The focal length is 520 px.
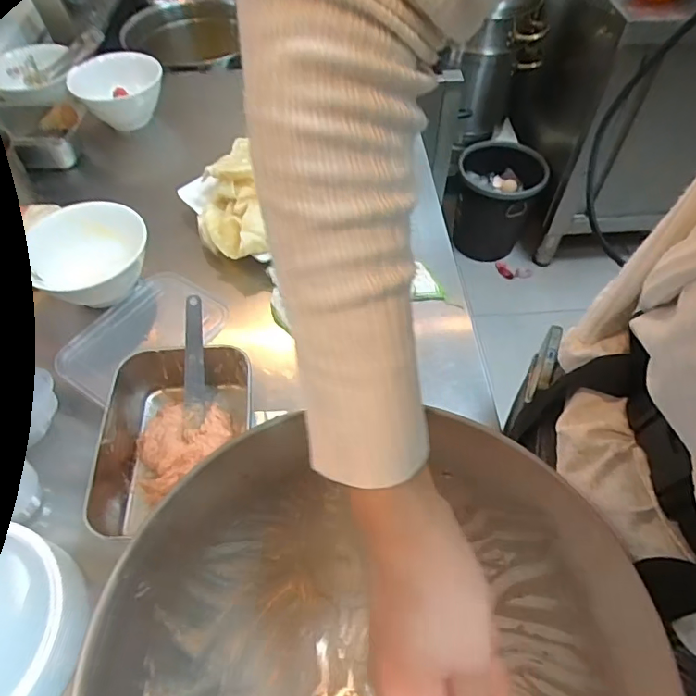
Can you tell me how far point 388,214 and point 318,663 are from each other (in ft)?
1.219

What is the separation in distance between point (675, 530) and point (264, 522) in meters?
0.266

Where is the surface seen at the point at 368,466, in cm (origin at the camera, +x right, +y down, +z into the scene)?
(0.8, 4.6, 20.1)

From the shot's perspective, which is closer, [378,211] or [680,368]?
[378,211]

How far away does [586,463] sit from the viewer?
335mm

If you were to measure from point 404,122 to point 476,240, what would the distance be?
60.88 inches

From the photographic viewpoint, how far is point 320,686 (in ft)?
1.318

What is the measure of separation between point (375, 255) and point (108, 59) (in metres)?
0.952

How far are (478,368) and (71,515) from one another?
467 mm

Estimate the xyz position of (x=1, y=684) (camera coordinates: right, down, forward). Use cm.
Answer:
(-24.0, 23.3, 35.9)

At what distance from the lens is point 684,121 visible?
1356 mm

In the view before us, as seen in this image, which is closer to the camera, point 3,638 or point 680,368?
point 680,368

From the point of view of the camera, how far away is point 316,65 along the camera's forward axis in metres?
0.169

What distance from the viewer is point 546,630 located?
34.5cm

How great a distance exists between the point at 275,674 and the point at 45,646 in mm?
171

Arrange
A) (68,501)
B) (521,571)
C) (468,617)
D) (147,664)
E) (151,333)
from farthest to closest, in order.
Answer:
(151,333), (68,501), (521,571), (147,664), (468,617)

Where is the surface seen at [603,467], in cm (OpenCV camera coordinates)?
(16.0, 7.5, 32.5)

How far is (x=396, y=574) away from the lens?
0.209 metres

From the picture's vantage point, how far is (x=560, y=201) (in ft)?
5.034

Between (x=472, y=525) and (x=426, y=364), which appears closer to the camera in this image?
(x=472, y=525)

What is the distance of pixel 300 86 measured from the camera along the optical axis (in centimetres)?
17.3

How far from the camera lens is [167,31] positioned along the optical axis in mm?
1315

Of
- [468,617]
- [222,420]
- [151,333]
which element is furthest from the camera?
[151,333]
